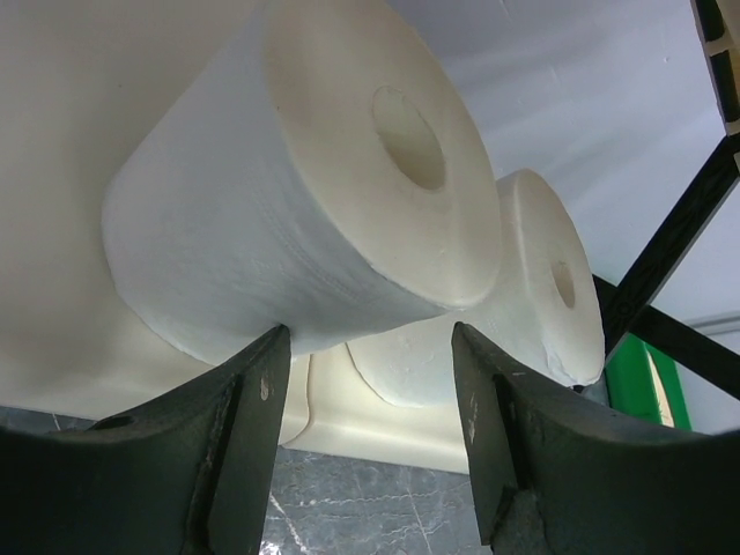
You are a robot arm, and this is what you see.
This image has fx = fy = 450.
What distance is pixel column 442, row 334 from the camera at? (in centimeters) 19.8
please estimate depth for pixel column 576, row 313
(in centimeters) 21.7
What's the z-distance of pixel column 445, row 110 from the camera? (in centimeters) 16.7
